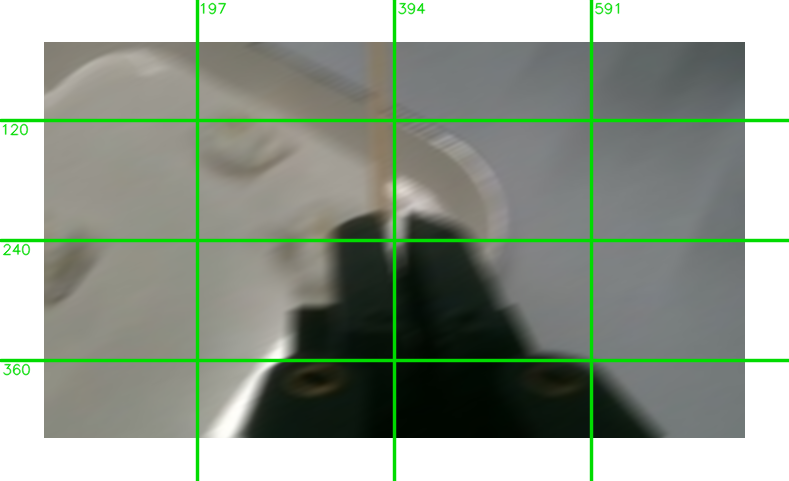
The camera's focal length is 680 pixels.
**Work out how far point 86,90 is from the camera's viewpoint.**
20.1 cm.

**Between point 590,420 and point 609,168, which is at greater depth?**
Point 609,168.

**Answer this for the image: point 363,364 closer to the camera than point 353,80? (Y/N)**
Y.

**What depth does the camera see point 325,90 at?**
19.3 cm.

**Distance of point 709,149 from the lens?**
22.0 cm.

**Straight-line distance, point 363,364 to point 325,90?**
13.0 cm.

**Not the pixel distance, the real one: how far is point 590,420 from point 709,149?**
17.9 cm.

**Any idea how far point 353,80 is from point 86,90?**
8.5 cm.

